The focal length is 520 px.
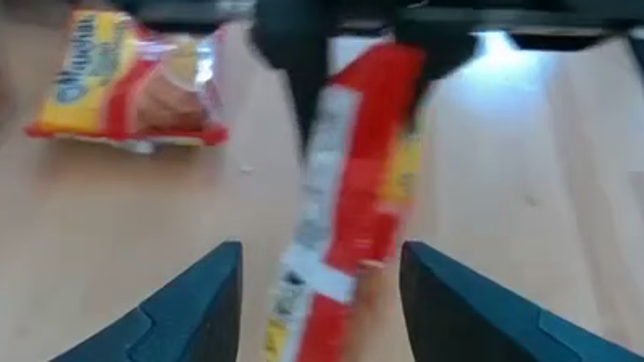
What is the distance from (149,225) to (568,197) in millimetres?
282

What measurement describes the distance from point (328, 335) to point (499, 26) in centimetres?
11.9

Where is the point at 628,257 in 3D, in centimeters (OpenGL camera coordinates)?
(19.4, -4.9, -35.2)

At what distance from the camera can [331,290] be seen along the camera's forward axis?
152 millimetres

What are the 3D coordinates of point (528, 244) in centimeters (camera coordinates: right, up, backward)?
(12.9, -4.0, -34.3)

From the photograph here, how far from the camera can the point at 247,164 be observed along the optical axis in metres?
0.343

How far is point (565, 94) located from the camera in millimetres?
455

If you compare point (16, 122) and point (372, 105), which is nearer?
point (372, 105)

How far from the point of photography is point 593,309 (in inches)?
12.63

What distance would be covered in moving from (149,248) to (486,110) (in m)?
0.278

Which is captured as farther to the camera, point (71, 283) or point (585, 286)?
point (585, 286)

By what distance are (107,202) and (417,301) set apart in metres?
0.252

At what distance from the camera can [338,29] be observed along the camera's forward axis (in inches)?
7.41

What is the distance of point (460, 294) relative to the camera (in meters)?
0.082

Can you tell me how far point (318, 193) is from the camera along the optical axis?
0.156m

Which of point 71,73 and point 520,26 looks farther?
point 71,73

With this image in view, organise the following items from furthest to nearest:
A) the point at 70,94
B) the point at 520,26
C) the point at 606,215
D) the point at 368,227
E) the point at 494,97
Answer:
the point at 494,97, the point at 606,215, the point at 70,94, the point at 520,26, the point at 368,227

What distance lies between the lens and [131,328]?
0.066 meters

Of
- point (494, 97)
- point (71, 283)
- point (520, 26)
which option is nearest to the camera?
point (520, 26)

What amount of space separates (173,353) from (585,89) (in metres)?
0.481

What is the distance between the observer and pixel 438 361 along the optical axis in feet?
0.294

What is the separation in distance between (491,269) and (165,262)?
0.632ft

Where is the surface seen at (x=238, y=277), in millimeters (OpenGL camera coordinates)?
(-15, -17, -93)
